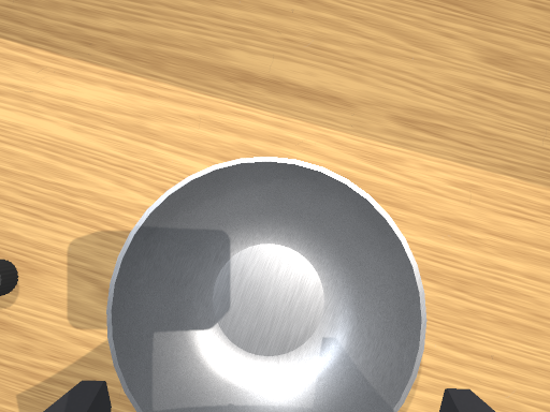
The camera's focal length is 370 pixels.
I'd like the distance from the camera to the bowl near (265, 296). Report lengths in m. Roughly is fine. Roughly 0.27 metres from the viewpoint.
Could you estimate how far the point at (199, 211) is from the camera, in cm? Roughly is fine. Depth: 25 centimetres.
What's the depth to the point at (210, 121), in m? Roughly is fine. It's about 0.28 metres away.
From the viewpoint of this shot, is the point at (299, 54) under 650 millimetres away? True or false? True.
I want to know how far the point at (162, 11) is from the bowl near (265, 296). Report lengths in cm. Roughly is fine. My estimate is 23 centimetres.
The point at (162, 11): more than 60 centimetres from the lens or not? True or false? False.
